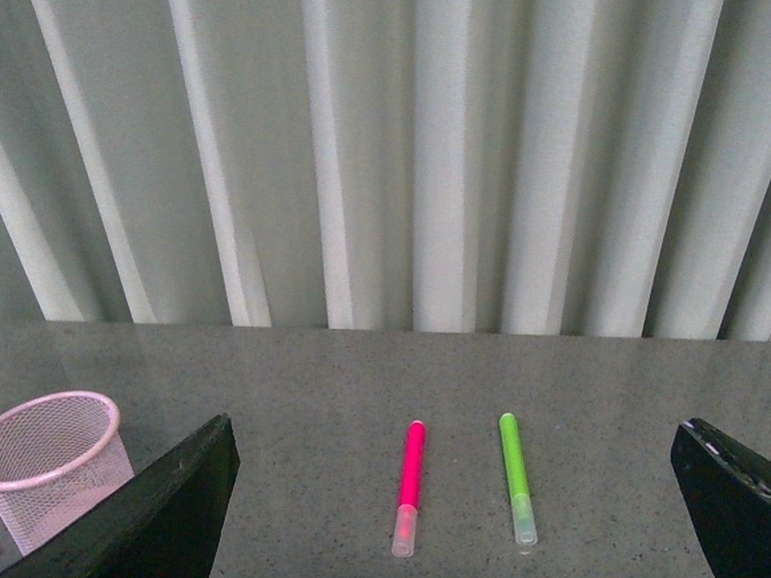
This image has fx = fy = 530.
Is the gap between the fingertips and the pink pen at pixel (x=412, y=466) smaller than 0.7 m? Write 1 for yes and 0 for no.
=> 1
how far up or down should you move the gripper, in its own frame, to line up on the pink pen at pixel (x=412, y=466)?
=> down: 0.258 m
